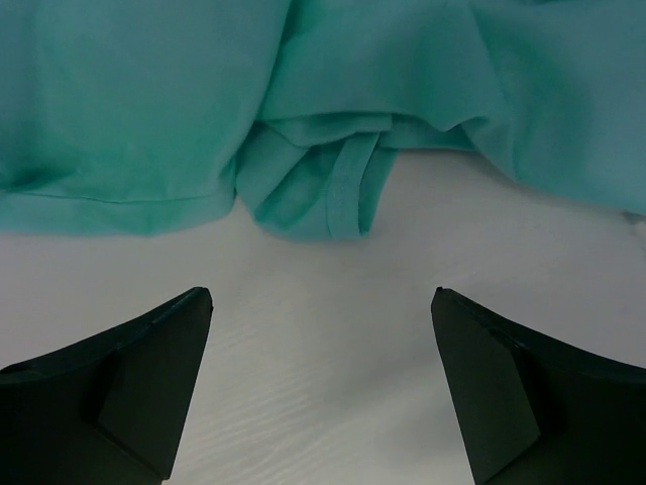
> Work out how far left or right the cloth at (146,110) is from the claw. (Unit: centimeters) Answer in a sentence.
To be in line with the cloth at (146,110), the fingertips should slide 8.4cm left.
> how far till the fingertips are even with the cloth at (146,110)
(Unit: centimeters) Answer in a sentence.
The forward offset of the cloth at (146,110) from the gripper's fingertips along the approach axis is 9.0cm.
